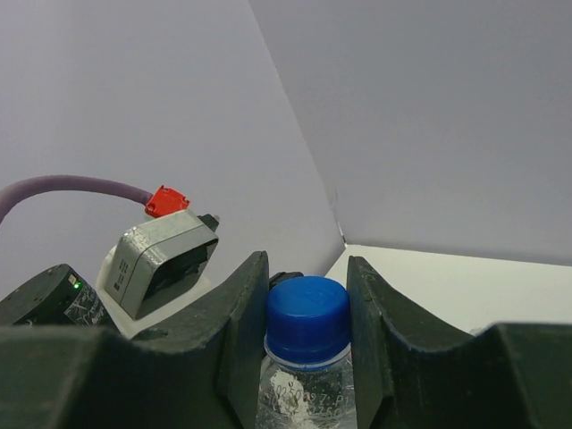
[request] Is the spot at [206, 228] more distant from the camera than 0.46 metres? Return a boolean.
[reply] false
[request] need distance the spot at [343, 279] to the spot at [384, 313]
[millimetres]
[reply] approx. 886 millimetres
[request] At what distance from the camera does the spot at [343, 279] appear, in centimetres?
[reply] approx. 95 centimetres
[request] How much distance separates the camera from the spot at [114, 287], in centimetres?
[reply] approx. 20 centimetres
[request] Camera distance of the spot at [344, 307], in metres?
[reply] approx. 0.13 metres
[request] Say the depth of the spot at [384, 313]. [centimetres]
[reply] approx. 9 centimetres
